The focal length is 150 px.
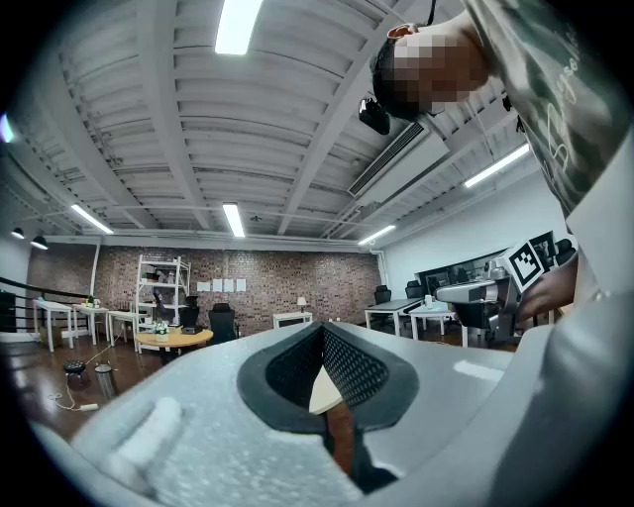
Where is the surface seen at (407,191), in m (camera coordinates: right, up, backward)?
(1.491, 0.944, -2.192)

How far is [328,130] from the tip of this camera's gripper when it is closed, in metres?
1.647

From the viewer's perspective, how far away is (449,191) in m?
2.598

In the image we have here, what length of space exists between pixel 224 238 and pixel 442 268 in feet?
17.565

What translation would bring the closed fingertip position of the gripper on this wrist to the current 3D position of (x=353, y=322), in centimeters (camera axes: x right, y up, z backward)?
(99.5, -213.9, -390.1)

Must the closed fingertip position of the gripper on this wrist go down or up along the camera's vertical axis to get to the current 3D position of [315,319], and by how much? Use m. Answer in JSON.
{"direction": "down", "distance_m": 1.823}

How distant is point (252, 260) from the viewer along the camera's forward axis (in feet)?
11.342

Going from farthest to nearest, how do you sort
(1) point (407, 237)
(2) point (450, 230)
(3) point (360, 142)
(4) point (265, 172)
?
(1) point (407, 237) → (2) point (450, 230) → (4) point (265, 172) → (3) point (360, 142)

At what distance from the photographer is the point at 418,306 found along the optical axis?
3.058 metres

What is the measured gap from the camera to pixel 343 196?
276.9 centimetres

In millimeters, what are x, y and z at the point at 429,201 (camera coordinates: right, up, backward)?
(2705, 1132, -3055)

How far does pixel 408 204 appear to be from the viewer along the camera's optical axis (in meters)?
3.203

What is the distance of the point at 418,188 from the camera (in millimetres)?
2613

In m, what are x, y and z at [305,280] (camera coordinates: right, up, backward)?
(-0.352, -0.879, -3.861)

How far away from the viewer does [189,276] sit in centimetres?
270.0

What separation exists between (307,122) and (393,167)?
120.9 centimetres

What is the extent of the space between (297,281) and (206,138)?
3415 millimetres

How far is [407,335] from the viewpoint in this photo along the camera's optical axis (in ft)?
8.649

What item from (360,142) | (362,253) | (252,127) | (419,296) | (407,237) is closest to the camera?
(252,127)

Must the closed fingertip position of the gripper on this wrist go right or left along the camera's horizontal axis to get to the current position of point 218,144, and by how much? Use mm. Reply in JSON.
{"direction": "left", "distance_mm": 1228}

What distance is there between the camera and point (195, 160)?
1.496 metres

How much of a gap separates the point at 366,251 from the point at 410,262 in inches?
56.36

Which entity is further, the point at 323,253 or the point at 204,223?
the point at 323,253

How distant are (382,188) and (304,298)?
286.5cm

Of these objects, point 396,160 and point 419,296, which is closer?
point 396,160

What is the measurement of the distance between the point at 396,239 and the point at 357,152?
9.127 feet

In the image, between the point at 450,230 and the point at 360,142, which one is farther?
the point at 450,230
